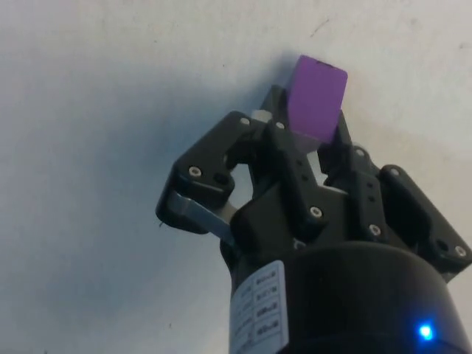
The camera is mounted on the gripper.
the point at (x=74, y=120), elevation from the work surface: 0 inches
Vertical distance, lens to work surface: 10 inches
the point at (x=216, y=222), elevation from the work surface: 5 inches
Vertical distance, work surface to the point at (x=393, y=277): 7 inches
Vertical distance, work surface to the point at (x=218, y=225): 5 inches
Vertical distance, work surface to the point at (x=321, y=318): 7 inches
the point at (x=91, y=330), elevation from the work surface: 0 inches
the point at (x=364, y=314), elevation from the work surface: 7 inches
